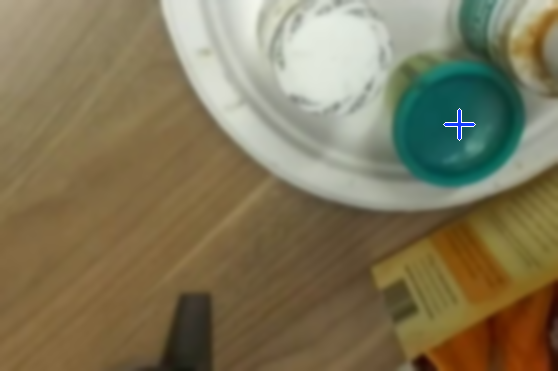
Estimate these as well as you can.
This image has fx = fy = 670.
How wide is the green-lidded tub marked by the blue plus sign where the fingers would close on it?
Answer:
5.1 centimeters
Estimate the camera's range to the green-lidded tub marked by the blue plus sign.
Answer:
26.5 centimeters
